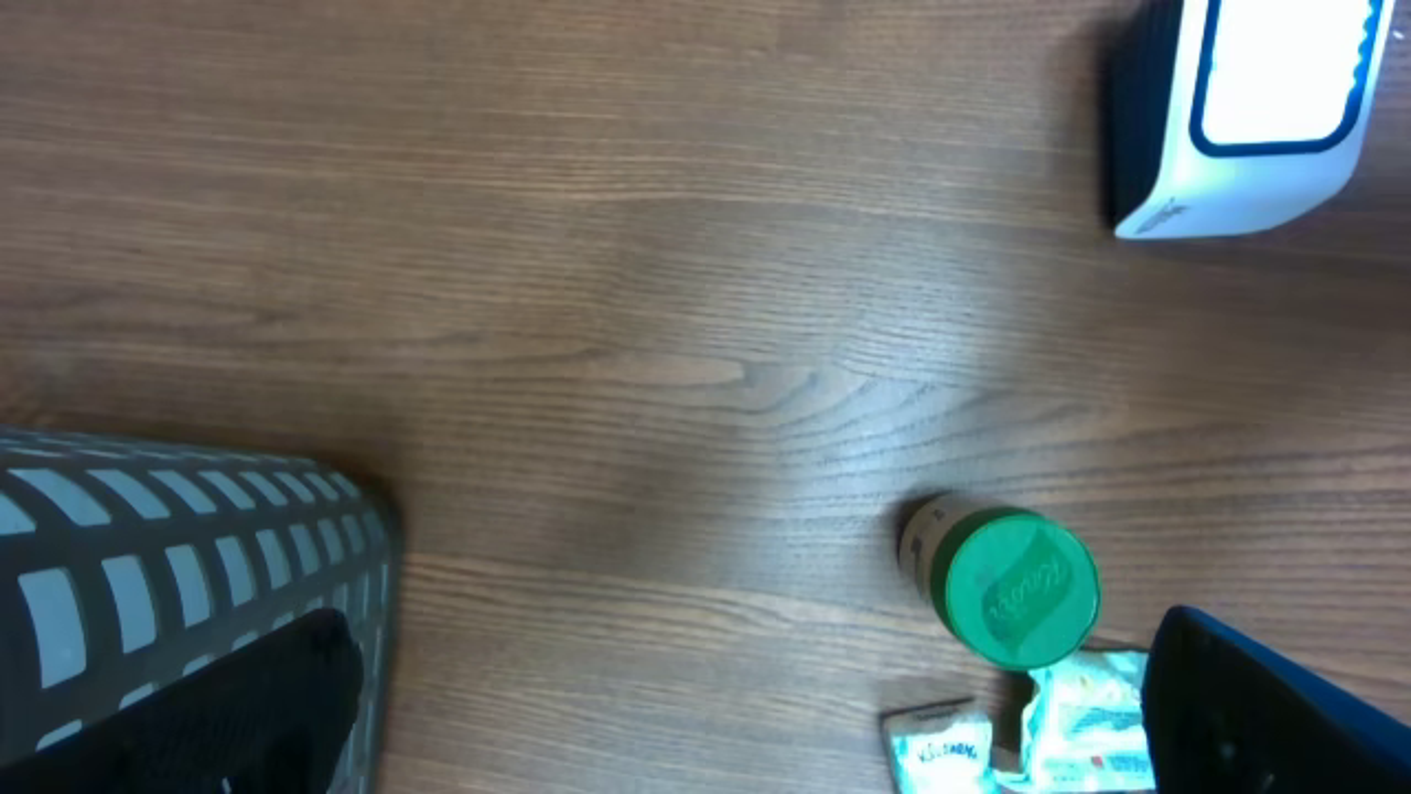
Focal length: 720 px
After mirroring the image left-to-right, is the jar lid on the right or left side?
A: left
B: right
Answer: A: left
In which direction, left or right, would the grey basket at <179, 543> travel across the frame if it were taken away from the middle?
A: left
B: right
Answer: A: left
